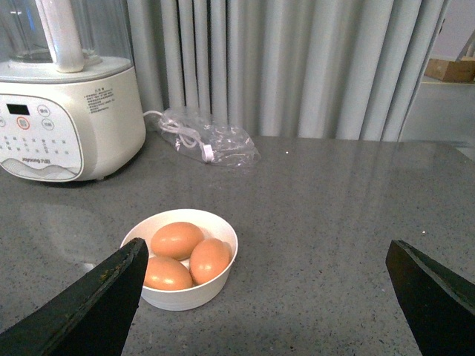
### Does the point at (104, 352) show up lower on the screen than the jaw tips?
Yes.

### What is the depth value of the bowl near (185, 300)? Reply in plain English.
It's 26.5 cm away.

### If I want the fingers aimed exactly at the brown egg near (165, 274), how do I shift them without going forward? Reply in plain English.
7.5 cm left and 14.1 cm down, roughly.

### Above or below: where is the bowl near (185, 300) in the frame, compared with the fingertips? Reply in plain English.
In the frame, the bowl near (185, 300) is below the fingertips.

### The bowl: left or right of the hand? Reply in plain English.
The bowl? left.

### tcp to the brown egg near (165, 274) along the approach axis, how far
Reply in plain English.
11.6 cm more.

